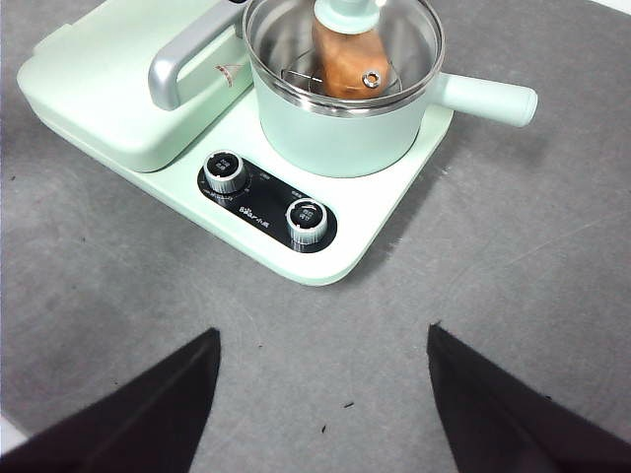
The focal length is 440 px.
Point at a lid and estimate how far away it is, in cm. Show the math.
Position in the image: (340, 58)
Edge pixels: (254, 58), (443, 58)
Span in pixels = 443 − 254 = 189 px
Physical span ≈ 14.6 cm
Depth = focal length × physical span / span in pixels = 440 × 14.6 / 189 = 34.0 cm
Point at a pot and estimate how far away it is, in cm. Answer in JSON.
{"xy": [333, 137], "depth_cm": 34.6}
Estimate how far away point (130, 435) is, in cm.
7.6
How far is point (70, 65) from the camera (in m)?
0.40
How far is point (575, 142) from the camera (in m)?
0.49
